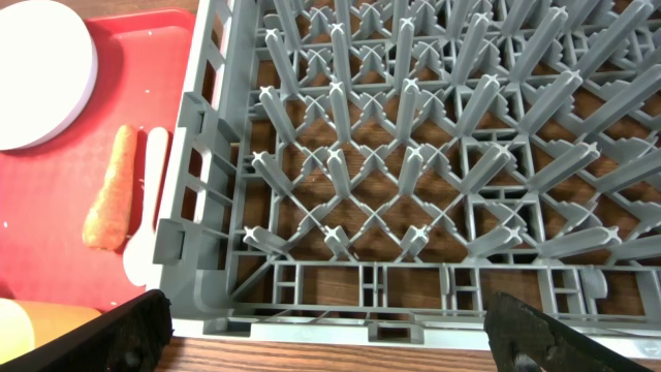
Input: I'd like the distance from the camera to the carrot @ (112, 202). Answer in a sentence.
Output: In this image, the depth of the carrot @ (112, 202) is roughly 30.6 cm.
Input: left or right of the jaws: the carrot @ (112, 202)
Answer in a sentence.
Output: For alignment with the carrot @ (112, 202), the direction of travel is left.
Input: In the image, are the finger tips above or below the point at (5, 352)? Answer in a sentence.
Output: The finger tips appear above the point at (5, 352) in the image.
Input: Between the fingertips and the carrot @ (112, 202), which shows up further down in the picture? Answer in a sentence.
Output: In the picture, the fingertips appear further down.
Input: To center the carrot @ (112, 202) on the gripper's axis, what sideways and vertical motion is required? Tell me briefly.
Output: The gripper should go 19.9 cm left and 7.0 cm down.
